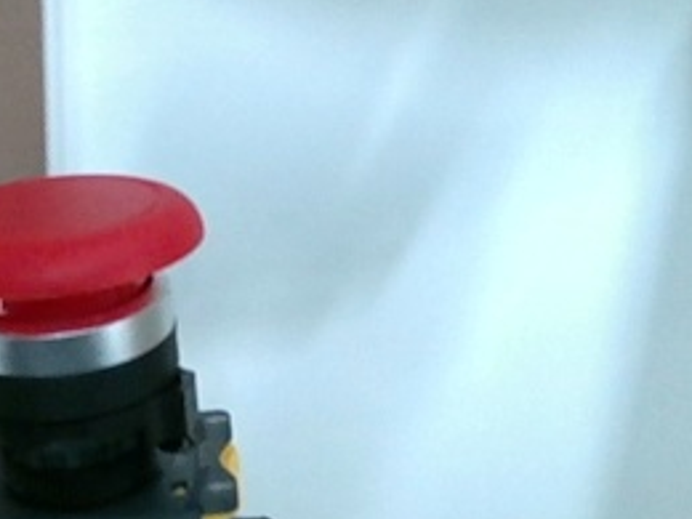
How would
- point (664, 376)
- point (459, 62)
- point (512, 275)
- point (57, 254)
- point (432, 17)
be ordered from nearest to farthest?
point (57, 254), point (432, 17), point (459, 62), point (512, 275), point (664, 376)

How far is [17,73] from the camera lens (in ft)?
1.09

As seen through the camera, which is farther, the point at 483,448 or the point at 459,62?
the point at 483,448

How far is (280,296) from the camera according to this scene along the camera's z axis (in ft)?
0.68

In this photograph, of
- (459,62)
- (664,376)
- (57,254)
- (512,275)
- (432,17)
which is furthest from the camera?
(664,376)

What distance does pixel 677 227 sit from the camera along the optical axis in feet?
0.74

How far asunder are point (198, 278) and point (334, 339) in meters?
0.03

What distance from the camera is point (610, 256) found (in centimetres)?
22.3

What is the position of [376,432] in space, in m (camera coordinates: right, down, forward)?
(0.006, 0.037, 0.227)

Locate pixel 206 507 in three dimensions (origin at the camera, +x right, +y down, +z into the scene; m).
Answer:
(-0.020, 0.034, 0.144)

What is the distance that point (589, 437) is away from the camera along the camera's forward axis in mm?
242

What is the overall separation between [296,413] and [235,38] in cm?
9.8

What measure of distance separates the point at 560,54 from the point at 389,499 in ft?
0.34

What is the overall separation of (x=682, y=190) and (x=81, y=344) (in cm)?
14.0

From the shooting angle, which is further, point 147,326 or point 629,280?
point 629,280

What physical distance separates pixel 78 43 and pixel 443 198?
0.284ft

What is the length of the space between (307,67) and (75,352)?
5.6cm

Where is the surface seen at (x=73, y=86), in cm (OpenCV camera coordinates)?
(-4.0, -2.5, 14.6)

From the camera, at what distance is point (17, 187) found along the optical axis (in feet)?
0.48

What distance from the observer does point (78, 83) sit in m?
0.15

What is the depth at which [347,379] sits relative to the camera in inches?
8.65

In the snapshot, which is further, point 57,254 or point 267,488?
point 267,488

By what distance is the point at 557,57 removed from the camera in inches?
7.90
